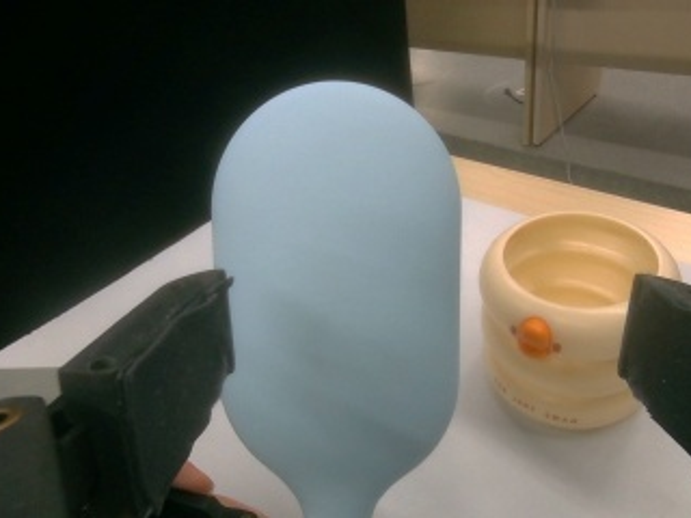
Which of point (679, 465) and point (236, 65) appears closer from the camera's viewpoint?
point (679, 465)

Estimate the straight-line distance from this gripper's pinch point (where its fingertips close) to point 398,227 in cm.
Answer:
2.0

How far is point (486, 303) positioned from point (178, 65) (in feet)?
3.458

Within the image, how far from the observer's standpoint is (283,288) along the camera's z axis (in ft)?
0.422

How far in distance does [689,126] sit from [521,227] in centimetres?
199.4

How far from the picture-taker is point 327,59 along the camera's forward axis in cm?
137.8

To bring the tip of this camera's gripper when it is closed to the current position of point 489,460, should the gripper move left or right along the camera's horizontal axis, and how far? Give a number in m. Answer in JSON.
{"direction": "right", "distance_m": 0.067}

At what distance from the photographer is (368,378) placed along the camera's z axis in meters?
0.129

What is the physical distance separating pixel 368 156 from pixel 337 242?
24 millimetres

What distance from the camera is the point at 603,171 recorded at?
5.336ft

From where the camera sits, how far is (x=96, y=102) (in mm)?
979

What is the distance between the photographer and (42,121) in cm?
91.2

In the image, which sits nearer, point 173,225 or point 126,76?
point 126,76

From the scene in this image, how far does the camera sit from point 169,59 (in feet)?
3.506

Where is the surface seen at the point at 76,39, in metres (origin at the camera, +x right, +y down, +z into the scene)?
(-0.505, -0.414, 0.922)

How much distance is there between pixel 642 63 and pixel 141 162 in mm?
1496

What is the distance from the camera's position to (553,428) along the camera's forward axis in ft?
0.903

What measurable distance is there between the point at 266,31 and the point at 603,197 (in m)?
1.042

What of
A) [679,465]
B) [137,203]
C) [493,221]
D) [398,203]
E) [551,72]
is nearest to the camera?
[398,203]

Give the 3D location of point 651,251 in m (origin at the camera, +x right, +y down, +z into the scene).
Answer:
(0.164, -0.004, 0.238)

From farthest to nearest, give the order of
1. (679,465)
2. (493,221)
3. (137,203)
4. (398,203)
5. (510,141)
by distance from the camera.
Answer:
(510,141), (137,203), (493,221), (679,465), (398,203)

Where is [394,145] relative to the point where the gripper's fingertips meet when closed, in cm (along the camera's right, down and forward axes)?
(-0.4, -3.7, 1.4)

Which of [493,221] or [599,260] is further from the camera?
[493,221]

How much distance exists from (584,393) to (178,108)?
1.098 metres

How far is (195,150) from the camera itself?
1.184 meters

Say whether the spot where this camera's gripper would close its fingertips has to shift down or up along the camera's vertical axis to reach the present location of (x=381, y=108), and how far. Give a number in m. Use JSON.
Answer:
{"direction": "up", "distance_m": 0.047}

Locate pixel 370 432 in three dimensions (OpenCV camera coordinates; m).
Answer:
(0.007, 0.049, 0.131)
